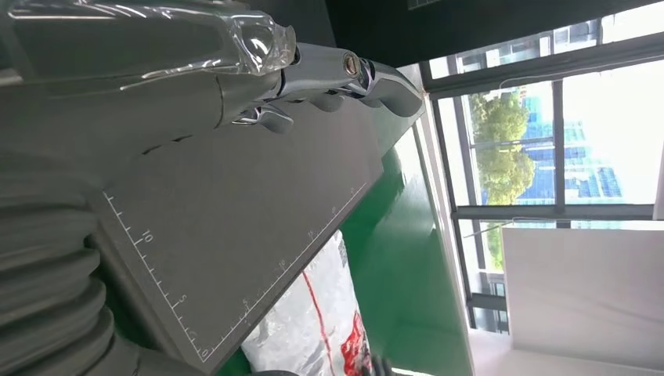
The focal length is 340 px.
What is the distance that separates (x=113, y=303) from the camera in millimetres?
189

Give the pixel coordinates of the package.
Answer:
(314,328)

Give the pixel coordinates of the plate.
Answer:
[235,197]

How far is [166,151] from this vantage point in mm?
211
